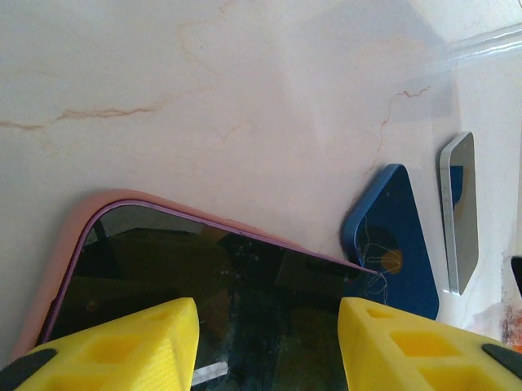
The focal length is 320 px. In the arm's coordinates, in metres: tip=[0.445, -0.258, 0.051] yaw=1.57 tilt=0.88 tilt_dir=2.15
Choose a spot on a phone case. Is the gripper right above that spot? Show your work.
Phone case: pixel (55, 270)
Spot straight below the gripper: (226, 299)
Gap right in the picture: about -0.048 m
Gap up in the picture: about 0.017 m
Picture right, in the arm's axes = (cos(yaw), sin(yaw)) = (cos(1.57), sin(1.57)) = (0.001, 1.000)
Picture up, in the arm's axes = (-sin(yaw), cos(yaw)) = (-1.000, 0.001)
Move = gap right * picture right + gap up * picture up = -0.048 * (0.001, 1.000) + 0.017 * (-1.000, 0.001) = (-0.017, -0.048) m
Goal = tip + move = (0.445, -0.258) + (-0.017, -0.048) = (0.428, -0.306) m
Length of the move = sqrt((-0.017)^2 + (-0.048)^2) = 0.051 m
Lined up (within 0.02 m)? 0.051 >= 0.02, so no
